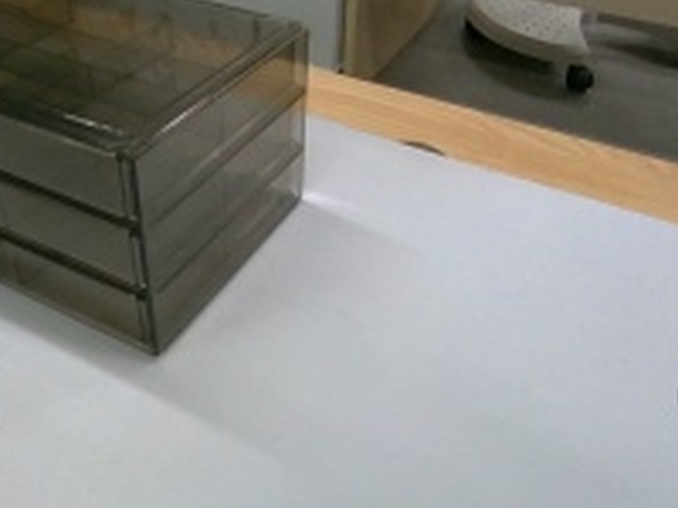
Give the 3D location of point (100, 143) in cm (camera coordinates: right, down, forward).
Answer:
(-8.5, -3.9, 25.3)

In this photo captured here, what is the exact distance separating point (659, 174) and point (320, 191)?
222mm

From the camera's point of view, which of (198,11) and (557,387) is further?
(198,11)

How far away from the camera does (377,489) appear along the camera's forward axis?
274 millimetres

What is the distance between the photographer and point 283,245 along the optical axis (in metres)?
0.38

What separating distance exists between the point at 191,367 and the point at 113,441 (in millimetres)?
46

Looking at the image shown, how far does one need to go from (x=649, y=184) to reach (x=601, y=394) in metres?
0.20

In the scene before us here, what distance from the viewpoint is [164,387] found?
30.2 cm

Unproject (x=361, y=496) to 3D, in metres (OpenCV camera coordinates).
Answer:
(0.007, 0.087, 0.272)

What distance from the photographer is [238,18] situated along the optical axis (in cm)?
34.7

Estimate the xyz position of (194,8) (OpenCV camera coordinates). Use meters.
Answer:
(-0.072, -0.123, 0.357)

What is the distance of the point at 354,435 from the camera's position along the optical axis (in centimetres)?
29.2

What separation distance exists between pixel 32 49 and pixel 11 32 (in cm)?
1.9

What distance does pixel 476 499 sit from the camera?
0.901 ft

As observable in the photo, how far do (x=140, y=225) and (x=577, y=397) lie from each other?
189 millimetres

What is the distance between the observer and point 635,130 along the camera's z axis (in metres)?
1.68

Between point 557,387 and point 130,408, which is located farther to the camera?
point 557,387

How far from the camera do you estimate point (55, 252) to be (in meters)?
0.30

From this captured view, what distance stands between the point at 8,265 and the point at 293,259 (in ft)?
0.45

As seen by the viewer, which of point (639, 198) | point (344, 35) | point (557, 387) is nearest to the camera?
point (557, 387)

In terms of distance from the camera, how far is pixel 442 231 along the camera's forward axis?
39.2cm

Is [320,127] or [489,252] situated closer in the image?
[489,252]

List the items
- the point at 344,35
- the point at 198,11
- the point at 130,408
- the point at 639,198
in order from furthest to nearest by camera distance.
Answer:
the point at 344,35 → the point at 639,198 → the point at 198,11 → the point at 130,408
